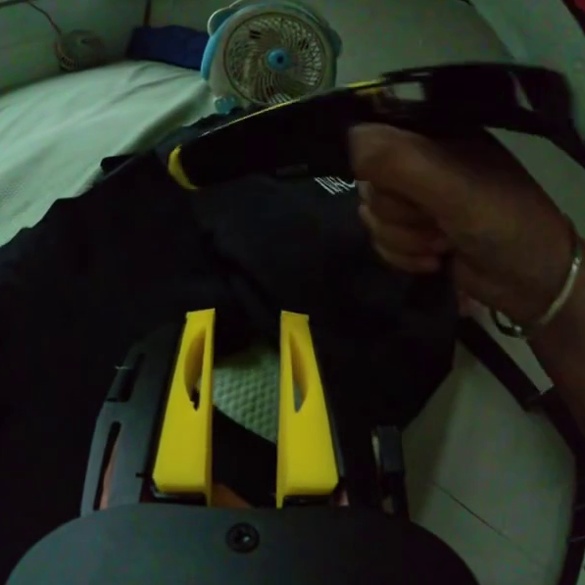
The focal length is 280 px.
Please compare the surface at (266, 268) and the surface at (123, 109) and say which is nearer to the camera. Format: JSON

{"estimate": "surface at (266, 268)"}

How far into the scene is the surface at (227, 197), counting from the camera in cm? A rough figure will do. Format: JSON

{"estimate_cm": 35}

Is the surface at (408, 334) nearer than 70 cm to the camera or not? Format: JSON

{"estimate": true}

